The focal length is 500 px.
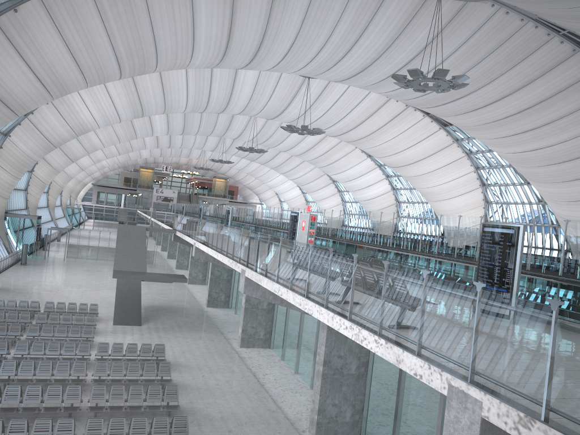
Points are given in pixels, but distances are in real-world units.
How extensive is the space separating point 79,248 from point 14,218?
642cm

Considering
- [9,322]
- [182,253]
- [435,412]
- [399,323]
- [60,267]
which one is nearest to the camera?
[399,323]

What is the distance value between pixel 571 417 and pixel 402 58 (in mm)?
30502

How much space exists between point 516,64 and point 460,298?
30.7m

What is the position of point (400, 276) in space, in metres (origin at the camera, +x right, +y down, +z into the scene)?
(1.47, 0.79, 6.67)

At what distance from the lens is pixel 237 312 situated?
3253 centimetres

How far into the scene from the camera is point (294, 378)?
2096 centimetres

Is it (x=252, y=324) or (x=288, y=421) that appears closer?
(x=288, y=421)

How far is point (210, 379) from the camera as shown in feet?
63.5

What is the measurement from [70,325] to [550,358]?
25.0 meters

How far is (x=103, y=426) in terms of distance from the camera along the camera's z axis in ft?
42.9

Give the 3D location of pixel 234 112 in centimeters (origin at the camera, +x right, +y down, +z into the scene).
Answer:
(-564, -1073, 5128)

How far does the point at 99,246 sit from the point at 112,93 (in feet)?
52.6

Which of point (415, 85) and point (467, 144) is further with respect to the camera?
point (467, 144)

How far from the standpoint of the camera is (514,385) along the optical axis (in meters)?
4.65

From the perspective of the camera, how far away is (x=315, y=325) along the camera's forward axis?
20293 millimetres

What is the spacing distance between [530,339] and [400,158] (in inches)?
2059

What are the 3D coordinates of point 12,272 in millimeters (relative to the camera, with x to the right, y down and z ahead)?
(-21481, 4279, 38916)

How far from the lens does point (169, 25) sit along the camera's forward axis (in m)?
26.4

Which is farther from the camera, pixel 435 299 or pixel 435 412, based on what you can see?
pixel 435 412

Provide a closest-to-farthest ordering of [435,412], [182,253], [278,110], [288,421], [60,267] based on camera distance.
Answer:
[435,412], [288,421], [60,267], [278,110], [182,253]

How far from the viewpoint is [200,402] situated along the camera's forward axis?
668 inches

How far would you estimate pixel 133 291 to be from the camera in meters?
29.6
